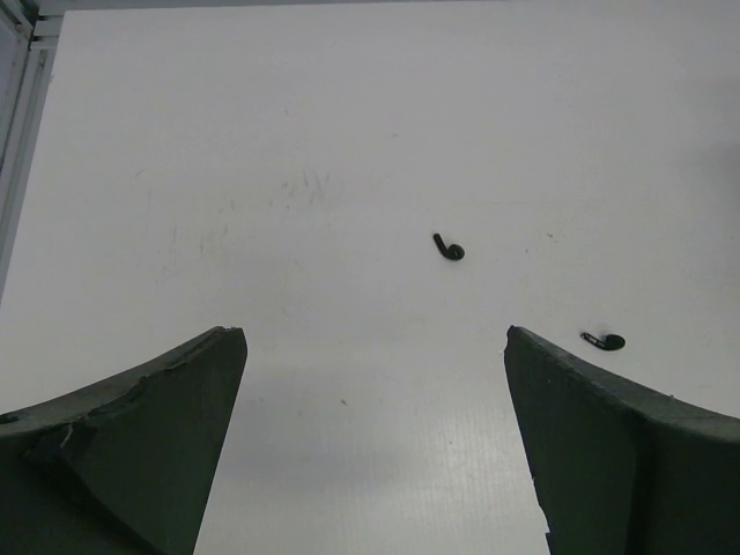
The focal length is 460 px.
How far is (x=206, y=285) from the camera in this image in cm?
39.1

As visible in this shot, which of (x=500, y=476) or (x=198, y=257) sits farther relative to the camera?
(x=198, y=257)

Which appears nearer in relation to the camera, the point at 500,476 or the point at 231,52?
the point at 500,476

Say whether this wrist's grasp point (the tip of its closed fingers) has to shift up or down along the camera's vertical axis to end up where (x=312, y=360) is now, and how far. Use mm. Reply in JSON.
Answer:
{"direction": "down", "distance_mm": 46}

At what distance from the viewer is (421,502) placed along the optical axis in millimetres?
340

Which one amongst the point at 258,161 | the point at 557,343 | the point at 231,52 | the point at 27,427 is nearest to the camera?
the point at 27,427

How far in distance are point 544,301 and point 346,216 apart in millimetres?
190

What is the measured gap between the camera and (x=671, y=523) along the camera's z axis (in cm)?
6.6

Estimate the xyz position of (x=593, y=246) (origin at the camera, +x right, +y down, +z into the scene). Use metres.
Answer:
(0.203, -0.032, 0.409)

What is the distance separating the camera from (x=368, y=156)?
1.424 ft

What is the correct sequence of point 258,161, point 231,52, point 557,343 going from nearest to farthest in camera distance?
point 557,343
point 258,161
point 231,52

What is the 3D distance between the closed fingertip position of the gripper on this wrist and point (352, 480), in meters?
0.236

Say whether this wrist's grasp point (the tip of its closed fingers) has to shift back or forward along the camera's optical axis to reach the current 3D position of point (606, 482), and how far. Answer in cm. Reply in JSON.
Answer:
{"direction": "back", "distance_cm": 6.7}

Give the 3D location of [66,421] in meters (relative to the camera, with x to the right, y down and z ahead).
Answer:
(-0.049, 0.022, 0.072)

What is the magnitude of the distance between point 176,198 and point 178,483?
14.26 inches

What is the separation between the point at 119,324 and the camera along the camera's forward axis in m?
0.379

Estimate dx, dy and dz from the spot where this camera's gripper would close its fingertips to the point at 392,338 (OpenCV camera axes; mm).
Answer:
(18, 29, 230)

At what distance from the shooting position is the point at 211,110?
44.8 centimetres

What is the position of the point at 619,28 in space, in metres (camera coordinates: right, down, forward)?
(0.273, -0.278, 0.492)

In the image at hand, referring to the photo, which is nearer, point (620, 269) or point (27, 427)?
point (27, 427)

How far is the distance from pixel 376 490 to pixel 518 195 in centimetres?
28.6

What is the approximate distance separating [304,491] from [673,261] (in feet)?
1.229

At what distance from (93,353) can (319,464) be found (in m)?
0.208

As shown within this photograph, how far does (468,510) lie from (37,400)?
349 millimetres

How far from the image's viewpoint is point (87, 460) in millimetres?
72

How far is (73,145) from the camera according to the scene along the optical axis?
0.433 meters

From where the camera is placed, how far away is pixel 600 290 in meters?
0.396
